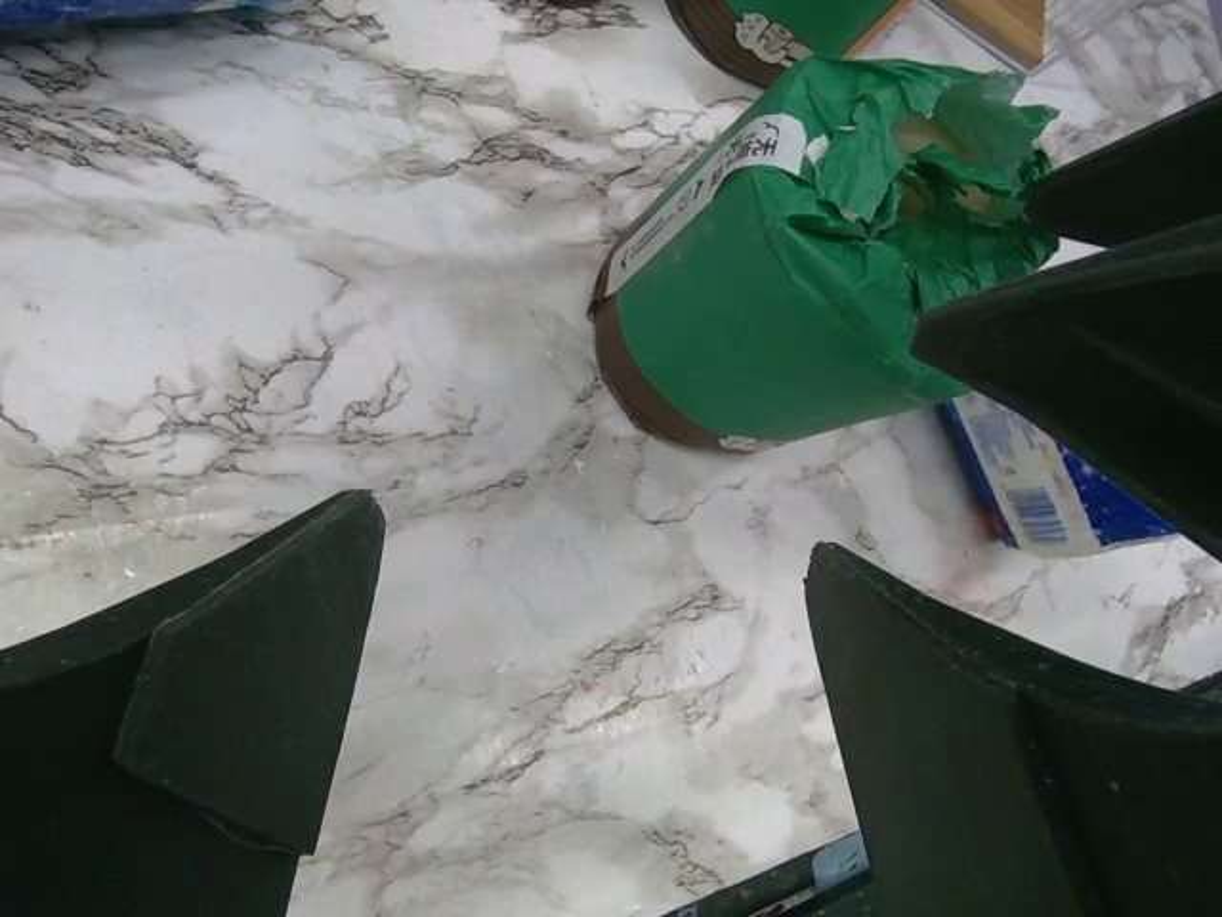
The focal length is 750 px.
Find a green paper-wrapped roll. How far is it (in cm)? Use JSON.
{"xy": [854, 205], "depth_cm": 20.8}
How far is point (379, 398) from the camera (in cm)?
26.6
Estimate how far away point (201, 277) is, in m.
0.247
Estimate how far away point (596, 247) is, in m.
0.316
